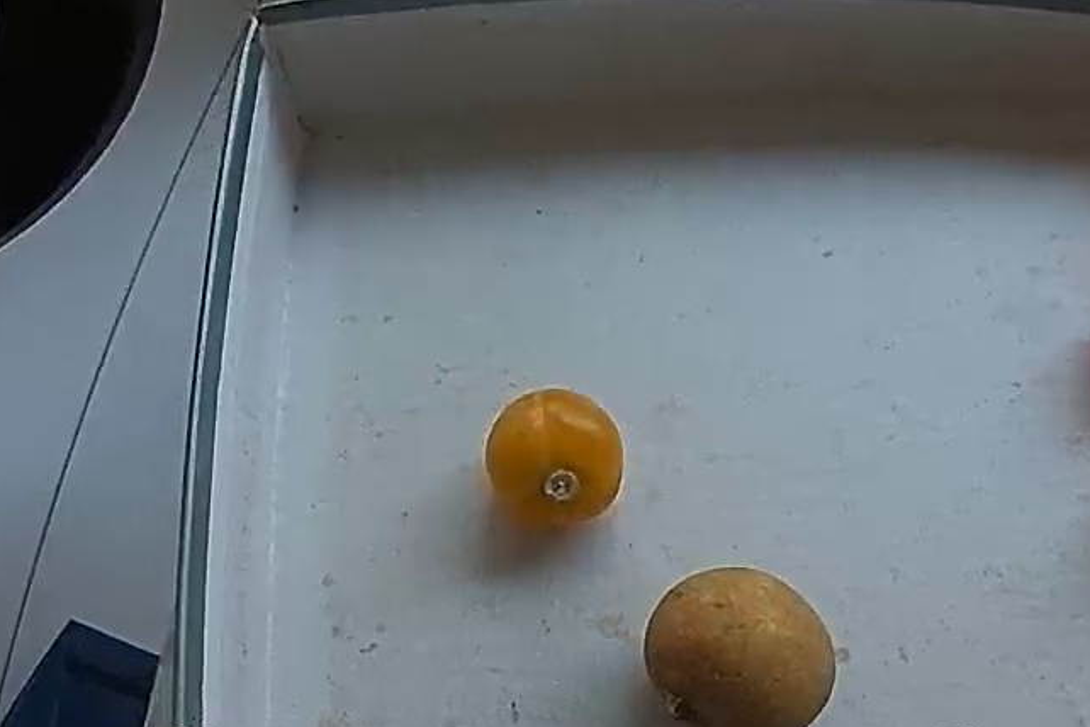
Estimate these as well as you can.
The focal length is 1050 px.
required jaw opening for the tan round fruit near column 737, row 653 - 29 mm
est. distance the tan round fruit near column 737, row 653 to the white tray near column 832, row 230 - 89 mm
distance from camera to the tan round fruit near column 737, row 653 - 145 mm
